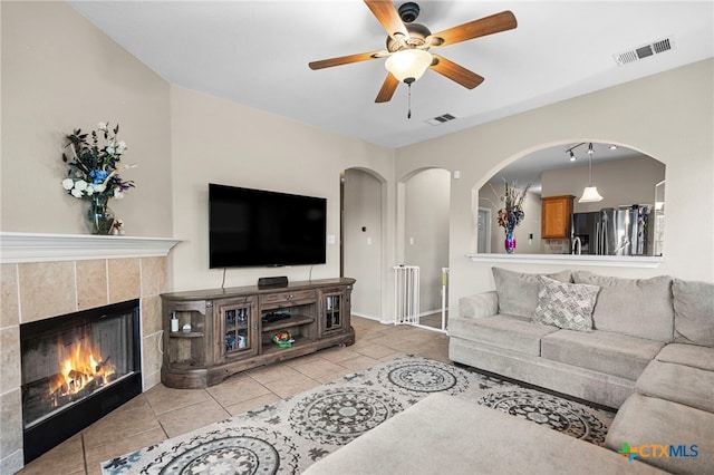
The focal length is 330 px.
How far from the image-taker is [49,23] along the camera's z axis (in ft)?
6.55

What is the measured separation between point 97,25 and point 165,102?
2.47 feet

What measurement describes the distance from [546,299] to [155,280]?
348cm

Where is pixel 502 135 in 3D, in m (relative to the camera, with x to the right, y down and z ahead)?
(1.69, -1.18, 3.84)

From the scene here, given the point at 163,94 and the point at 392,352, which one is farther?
the point at 392,352

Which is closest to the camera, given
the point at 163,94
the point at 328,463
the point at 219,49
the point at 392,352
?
the point at 328,463

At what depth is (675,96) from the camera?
2750 mm

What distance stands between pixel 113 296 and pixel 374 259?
3.45 metres

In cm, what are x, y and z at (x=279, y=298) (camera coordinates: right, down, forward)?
(-77, 60, 327)

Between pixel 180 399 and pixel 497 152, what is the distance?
3995 millimetres

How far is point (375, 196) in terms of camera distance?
17.2 ft

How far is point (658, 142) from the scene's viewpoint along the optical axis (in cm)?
284

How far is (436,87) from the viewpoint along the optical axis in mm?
3078

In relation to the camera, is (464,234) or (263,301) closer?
(263,301)

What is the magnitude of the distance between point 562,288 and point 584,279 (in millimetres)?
247

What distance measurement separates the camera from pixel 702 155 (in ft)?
8.65

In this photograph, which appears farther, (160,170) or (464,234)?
(464,234)

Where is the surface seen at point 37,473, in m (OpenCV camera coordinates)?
(-1.68, 1.24, 1.74)

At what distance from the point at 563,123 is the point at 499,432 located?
326cm

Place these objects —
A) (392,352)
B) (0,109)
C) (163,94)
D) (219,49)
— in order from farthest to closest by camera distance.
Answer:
(392,352) > (163,94) > (219,49) > (0,109)

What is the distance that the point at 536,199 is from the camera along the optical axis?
820 cm

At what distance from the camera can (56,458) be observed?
1.86 m

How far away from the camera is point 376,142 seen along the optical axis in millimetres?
4789
